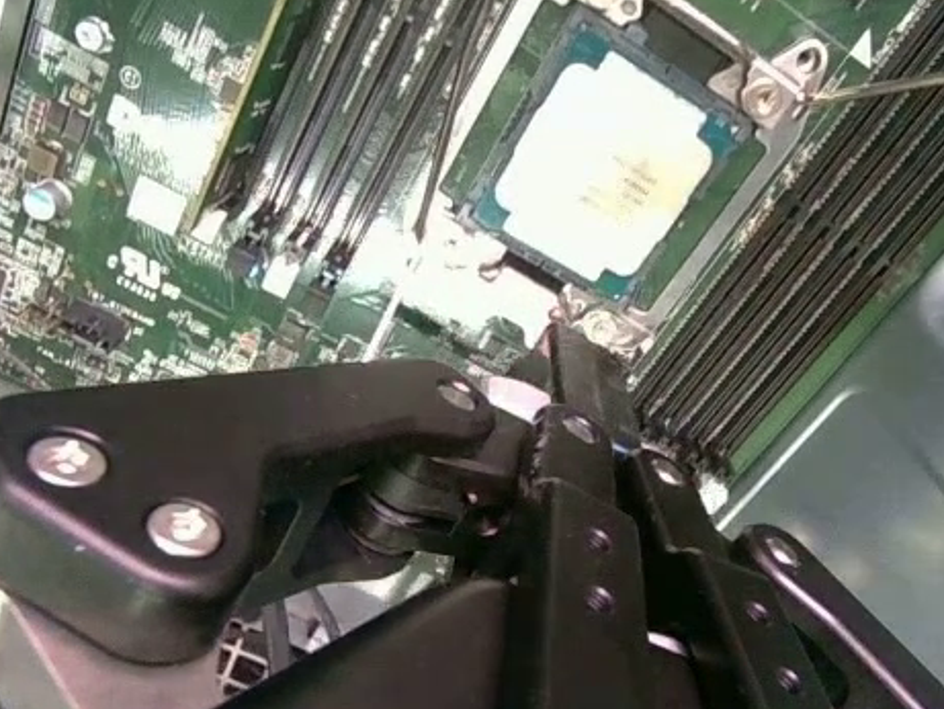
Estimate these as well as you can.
In this image, is the cpu narrower than 4.2 inches?
a: No
b: Yes
b

Distance of the cpu from the lens?
a: 5 inches
b: 8 inches
b

